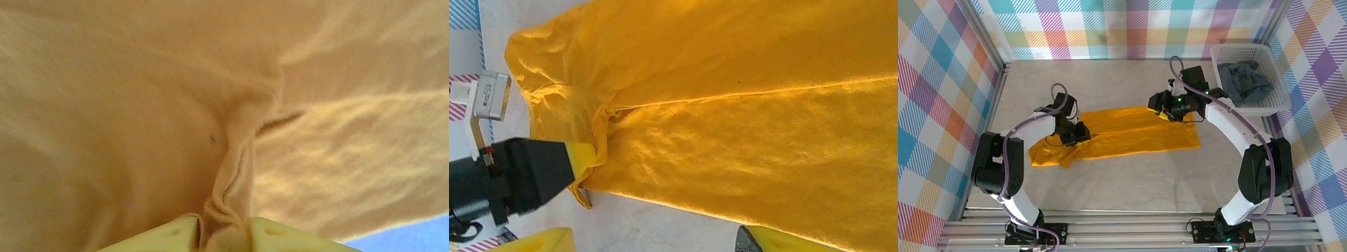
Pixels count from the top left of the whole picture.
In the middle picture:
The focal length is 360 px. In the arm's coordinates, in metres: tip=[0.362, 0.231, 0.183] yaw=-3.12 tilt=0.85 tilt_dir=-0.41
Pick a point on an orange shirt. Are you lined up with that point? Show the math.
Orange shirt: at (772, 75)
Spot straight below the gripper: (861, 140)
Error right in the picture ≈ -0.055 m
Error up in the picture ≈ 0.037 m
Picture right, in the arm's axes = (cos(yaw), sin(yaw)) = (cos(-3.12), sin(-3.12)) = (-1.000, -0.022)
Picture up, in the arm's axes = (-sin(yaw), cos(yaw)) = (0.022, -1.000)
Move = error right × picture right + error up × picture up = -0.055 × (-1.000, -0.022) + 0.037 × (0.022, -1.000) = (0.056, -0.036) m
Goal = tip + move = (0.362, 0.231) + (0.056, -0.036) = (0.418, 0.195) m
Distance to move = √(0.056² + (-0.036)²) = 0.067 m
Lined up (within 0.02 m)? 0.067 ≥ 0.02, so no
